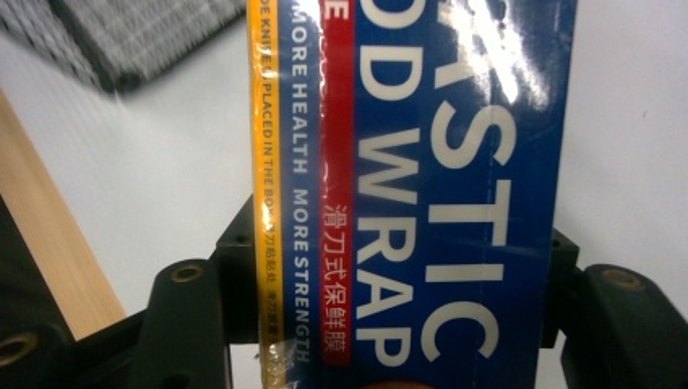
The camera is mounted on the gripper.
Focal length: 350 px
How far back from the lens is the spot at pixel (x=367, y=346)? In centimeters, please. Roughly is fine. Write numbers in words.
Six centimetres.

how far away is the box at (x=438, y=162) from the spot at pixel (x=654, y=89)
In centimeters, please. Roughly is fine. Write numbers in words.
Twenty-three centimetres.

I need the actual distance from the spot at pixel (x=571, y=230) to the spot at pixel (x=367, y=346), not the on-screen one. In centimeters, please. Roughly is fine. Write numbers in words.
Eighteen centimetres.

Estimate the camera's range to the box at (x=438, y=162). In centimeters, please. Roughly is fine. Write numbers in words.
Five centimetres.

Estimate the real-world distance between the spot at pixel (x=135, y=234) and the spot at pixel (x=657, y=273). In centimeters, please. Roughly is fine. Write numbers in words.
Twenty-nine centimetres.

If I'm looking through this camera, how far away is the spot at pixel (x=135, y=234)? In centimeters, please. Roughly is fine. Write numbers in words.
Twenty-one centimetres.

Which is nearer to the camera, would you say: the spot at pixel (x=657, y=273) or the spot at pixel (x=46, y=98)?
The spot at pixel (x=657, y=273).

